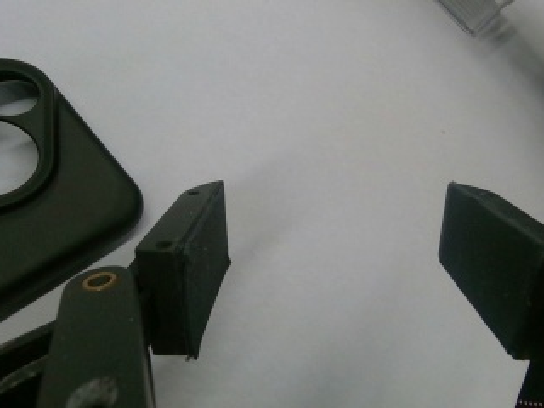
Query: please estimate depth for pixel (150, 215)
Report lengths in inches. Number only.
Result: 5.7
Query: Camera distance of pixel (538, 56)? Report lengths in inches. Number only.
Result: 13.5
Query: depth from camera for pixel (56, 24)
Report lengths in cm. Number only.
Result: 16.6
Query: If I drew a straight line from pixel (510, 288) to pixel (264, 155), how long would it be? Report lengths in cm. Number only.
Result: 12.2
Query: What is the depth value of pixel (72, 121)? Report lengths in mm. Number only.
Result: 140
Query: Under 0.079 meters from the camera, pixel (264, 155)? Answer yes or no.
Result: No
